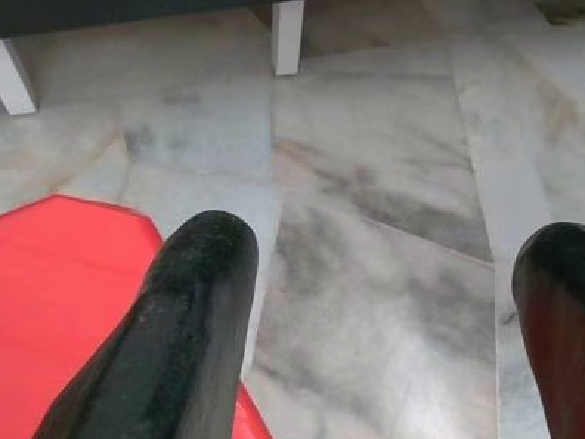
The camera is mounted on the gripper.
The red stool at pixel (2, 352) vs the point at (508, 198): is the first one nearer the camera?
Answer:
yes
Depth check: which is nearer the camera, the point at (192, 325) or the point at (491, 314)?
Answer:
the point at (192, 325)
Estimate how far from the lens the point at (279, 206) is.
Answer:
roughly 87.1 cm
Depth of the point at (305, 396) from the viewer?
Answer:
roughly 73.2 cm
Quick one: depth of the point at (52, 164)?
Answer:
roughly 88.5 cm
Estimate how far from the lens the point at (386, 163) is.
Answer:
roughly 92.0 cm
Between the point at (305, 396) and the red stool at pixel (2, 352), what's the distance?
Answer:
roughly 49.3 cm
